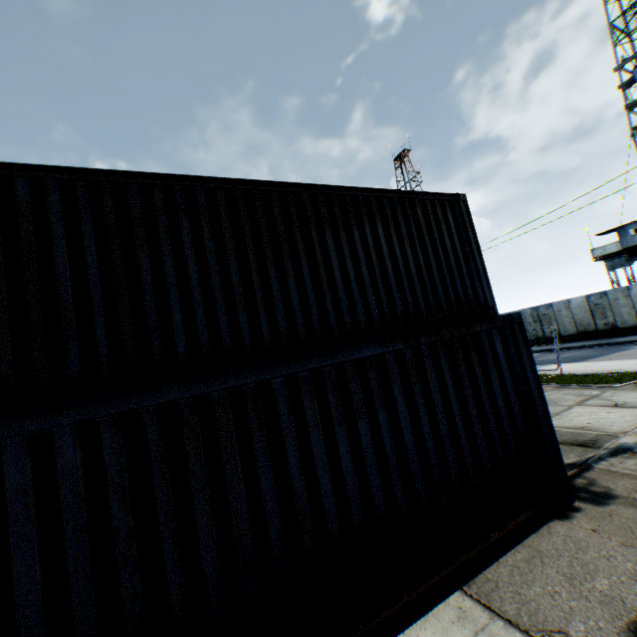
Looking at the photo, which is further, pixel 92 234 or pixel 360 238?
pixel 360 238

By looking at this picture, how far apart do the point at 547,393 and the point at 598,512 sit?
8.10 meters

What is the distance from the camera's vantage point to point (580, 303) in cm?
2461

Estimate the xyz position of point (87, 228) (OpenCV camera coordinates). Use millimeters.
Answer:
(-2989, -1163, 4113)

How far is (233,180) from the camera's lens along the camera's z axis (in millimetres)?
5113

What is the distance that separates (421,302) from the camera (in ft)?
20.9

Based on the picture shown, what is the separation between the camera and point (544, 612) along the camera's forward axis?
3.19 metres

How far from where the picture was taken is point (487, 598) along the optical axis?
3490 millimetres

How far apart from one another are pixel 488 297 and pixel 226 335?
5.81 metres

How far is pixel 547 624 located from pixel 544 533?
4.96 feet

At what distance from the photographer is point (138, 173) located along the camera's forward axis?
14.8 feet

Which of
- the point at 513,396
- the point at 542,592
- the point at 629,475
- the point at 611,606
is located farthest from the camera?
the point at 629,475

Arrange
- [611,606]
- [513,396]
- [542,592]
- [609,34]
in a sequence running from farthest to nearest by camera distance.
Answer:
[609,34]
[513,396]
[542,592]
[611,606]

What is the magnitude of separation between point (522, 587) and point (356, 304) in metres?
4.20

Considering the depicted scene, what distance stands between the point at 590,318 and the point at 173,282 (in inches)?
1184

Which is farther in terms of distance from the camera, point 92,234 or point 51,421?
point 92,234

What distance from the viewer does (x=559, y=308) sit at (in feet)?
85.0

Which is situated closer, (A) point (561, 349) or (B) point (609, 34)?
(A) point (561, 349)

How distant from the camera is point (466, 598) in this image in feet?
11.6

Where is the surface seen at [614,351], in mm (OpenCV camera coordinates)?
(16894, 1902, 18172)

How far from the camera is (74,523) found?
2428mm

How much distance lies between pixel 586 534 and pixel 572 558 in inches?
22.3

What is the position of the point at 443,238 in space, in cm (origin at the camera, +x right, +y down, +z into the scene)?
(275, -177, 702)
